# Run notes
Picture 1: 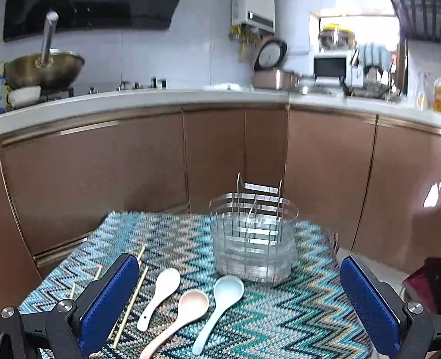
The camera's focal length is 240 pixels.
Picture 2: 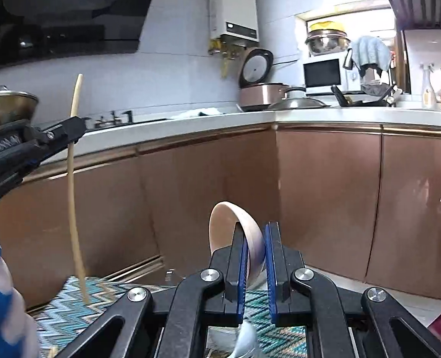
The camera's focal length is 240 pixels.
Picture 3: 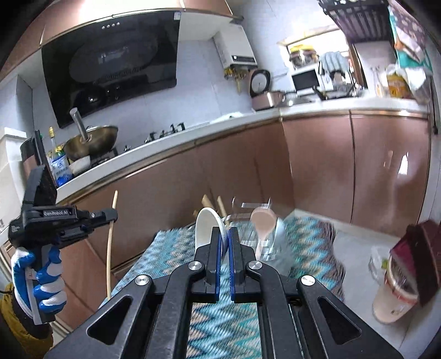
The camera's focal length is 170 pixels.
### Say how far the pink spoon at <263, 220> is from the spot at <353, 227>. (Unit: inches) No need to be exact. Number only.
35

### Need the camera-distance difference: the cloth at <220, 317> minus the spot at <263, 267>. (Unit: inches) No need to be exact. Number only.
8

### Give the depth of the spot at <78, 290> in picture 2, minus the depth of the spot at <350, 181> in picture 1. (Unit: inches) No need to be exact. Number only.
-19

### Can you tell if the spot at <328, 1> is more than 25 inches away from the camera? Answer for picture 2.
Yep.

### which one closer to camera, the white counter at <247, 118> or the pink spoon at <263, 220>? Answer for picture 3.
pink spoon

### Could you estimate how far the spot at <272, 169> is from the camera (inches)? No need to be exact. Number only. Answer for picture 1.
45

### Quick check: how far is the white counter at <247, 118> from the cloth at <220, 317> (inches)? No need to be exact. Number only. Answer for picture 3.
32

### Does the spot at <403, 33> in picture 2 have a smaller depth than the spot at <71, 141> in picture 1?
Nope.

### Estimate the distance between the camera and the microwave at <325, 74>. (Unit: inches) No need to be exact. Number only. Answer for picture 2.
47

